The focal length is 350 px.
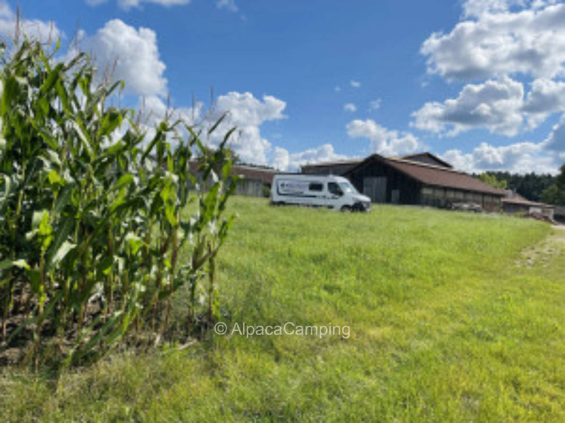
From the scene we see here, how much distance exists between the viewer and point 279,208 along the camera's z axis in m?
19.1

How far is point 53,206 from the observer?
2.48 metres

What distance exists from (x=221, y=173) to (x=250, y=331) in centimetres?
174

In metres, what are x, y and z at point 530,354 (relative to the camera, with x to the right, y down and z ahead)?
(2.54, 1.47, 3.57)

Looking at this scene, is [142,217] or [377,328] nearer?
[142,217]

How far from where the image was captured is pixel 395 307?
4.77 metres

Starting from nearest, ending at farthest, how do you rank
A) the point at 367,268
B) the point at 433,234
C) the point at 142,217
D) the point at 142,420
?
the point at 142,420, the point at 142,217, the point at 367,268, the point at 433,234

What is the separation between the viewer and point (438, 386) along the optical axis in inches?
111

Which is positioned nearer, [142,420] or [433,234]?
[142,420]

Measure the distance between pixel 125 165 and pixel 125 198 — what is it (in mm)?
294

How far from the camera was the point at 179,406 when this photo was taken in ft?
8.26

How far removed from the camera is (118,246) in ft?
9.36

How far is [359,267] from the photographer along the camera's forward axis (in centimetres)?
629

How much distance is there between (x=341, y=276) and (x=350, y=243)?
231 cm

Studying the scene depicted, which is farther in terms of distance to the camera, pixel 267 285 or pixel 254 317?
pixel 267 285

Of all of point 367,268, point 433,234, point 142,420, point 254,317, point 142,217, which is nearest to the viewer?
point 142,420

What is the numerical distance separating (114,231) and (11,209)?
0.84 metres

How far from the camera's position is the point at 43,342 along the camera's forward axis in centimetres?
297

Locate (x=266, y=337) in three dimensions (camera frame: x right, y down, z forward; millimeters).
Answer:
(-168, 1332, 3670)

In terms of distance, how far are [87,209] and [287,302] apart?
2724mm

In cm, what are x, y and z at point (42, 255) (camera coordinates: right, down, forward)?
(-171, 31, 248)

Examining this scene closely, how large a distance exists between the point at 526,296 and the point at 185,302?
17.6 feet

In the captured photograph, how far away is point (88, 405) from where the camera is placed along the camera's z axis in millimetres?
2453
